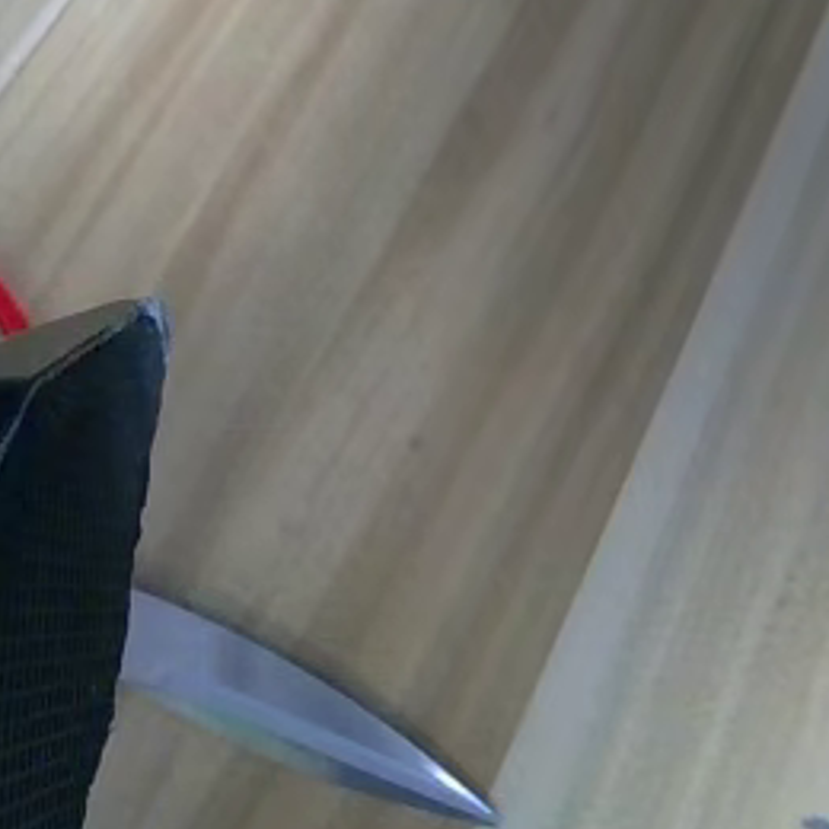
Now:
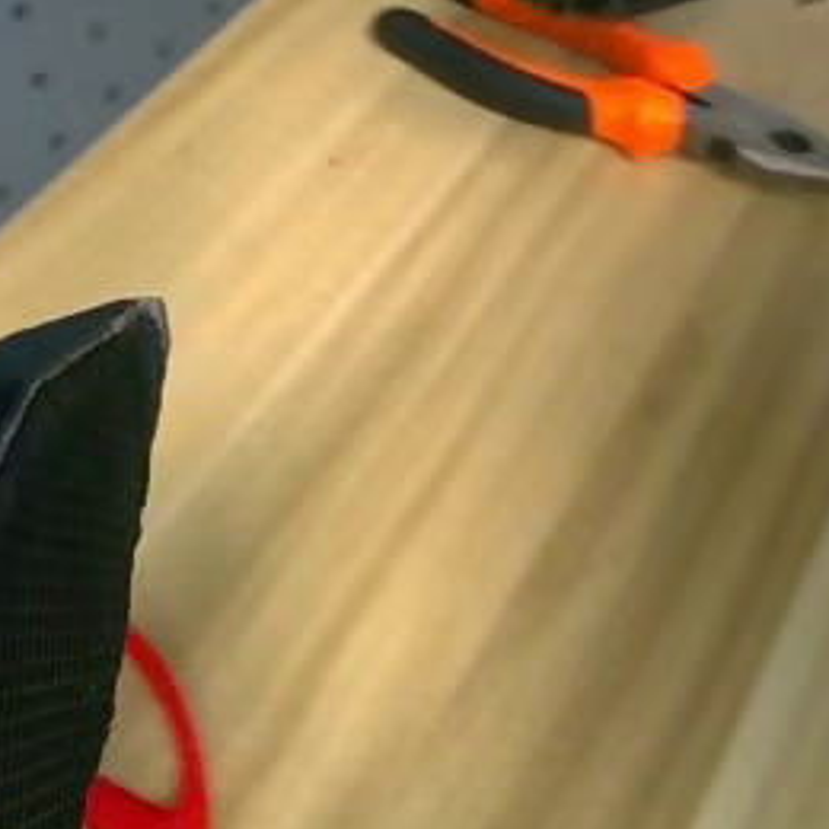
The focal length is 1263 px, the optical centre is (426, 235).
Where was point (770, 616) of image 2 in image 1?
[736, 180]
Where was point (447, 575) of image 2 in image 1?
[346, 152]
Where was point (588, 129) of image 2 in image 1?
out of view
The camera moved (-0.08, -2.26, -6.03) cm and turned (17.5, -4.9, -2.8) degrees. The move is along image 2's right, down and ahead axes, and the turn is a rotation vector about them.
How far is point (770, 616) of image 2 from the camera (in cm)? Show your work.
In image 1: (736, 180)
Lens distortion: small
Corrected for the turn = (736, 180) rotated by (-17.5, 4.9, 2.8) degrees = (860, 597)
Disparity in x = 860 - 770 = 90 px
Pixels from centre = 860 - 426 = 434 px
Depth = (focal length · move right - pixels from centre · move ahead) / disparity = (1263 · (-0.08) - 434 · (-6.03)) / 90 = (-101.04 - (-2617.02)) / 90 = 2515.98 / 90 = 28.0 cm
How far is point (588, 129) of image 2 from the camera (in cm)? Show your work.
In image 1: out of view, so can't triangulate
Depth ≈ 37.4 cm
